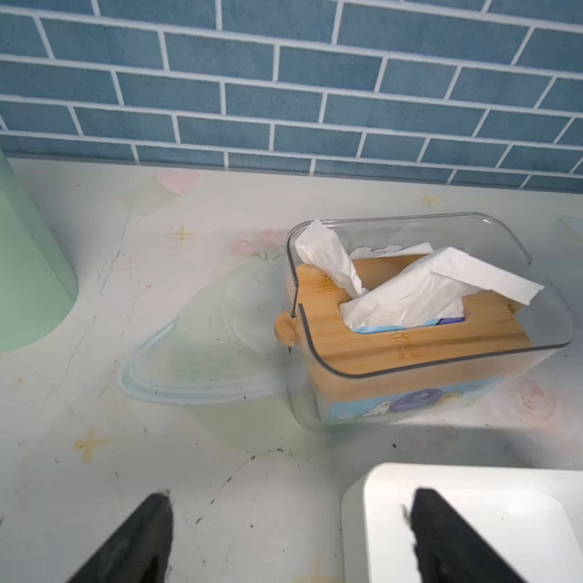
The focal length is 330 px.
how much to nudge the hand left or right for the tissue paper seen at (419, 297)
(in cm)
right by 8.6

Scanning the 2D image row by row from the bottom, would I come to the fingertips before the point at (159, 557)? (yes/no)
no

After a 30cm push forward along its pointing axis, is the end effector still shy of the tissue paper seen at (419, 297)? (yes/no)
no

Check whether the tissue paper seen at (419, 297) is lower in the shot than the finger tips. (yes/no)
no

